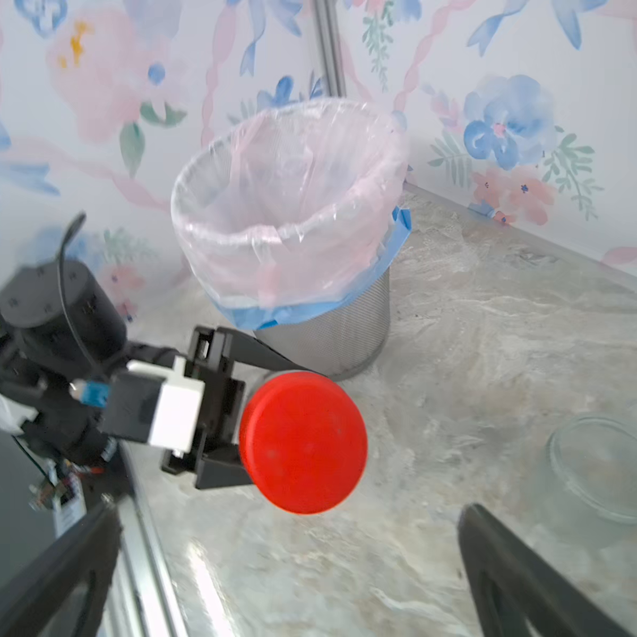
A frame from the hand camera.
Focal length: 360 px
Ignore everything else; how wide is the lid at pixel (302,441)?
6.1 centimetres
